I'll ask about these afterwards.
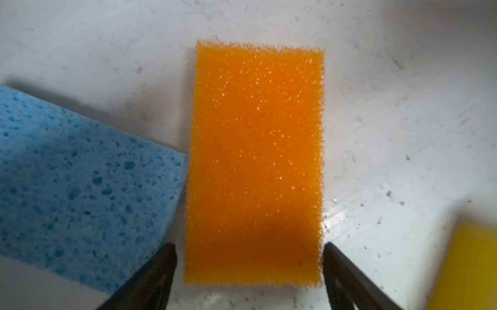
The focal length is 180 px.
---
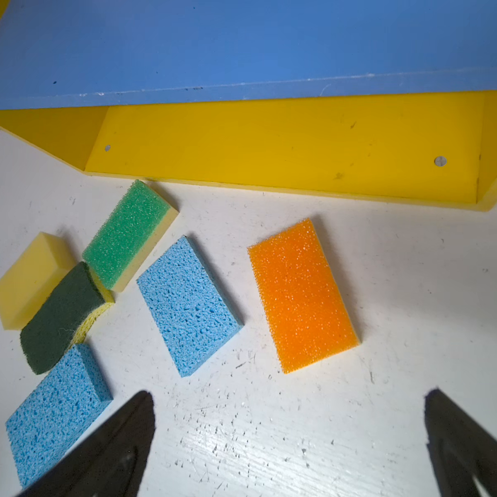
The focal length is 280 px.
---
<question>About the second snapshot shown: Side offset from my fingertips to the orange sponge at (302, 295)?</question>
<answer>0.5 inches to the right.</answer>
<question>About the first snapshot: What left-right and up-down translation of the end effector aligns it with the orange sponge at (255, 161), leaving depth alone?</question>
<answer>0.2 inches to the right and 1.7 inches up.</answer>
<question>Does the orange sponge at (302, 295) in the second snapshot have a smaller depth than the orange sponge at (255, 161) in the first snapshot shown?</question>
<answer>No.</answer>
